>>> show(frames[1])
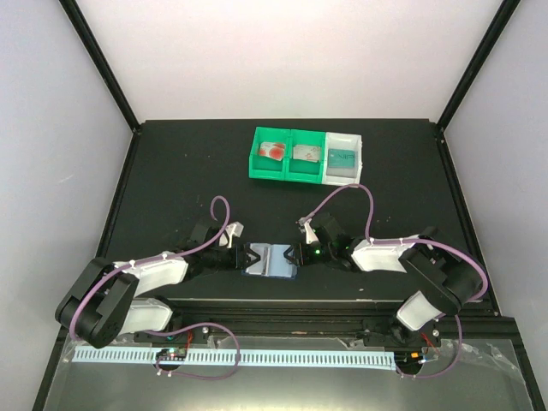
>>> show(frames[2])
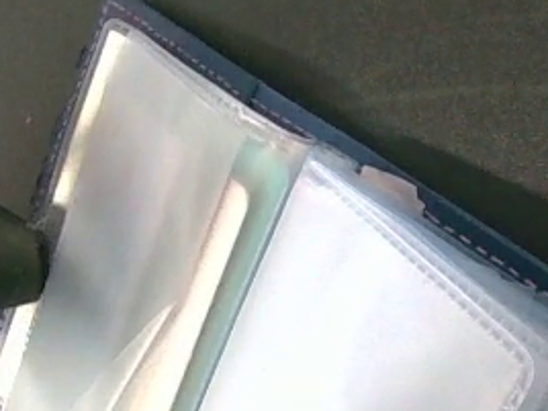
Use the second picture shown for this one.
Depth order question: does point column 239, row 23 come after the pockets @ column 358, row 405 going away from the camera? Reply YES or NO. YES
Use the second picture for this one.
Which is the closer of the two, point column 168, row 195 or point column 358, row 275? point column 358, row 275
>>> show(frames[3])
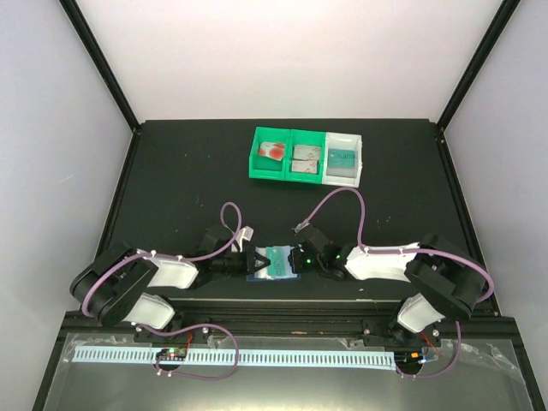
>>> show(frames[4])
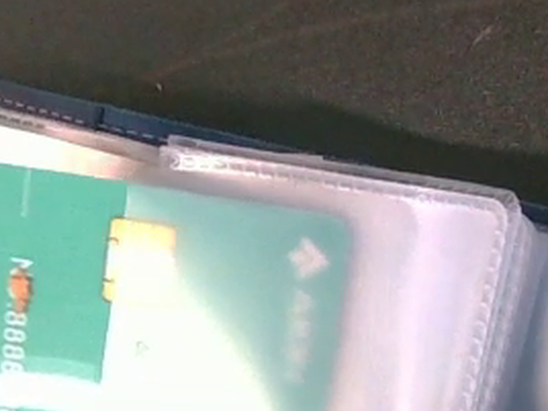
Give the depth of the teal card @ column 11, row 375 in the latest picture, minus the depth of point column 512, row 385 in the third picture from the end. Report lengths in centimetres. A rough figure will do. 3
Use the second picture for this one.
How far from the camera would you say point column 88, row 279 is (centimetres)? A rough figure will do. 17
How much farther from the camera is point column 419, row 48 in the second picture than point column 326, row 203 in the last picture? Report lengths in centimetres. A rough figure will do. 3
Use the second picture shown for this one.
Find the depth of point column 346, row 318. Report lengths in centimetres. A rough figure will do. 10
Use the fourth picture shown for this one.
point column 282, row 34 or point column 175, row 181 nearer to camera point column 175, row 181
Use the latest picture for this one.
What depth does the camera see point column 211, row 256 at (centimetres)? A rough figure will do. 10
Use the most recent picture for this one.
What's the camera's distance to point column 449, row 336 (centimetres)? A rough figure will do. 9
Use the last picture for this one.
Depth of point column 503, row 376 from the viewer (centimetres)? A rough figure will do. 9
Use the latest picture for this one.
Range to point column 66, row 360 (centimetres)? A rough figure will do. 11
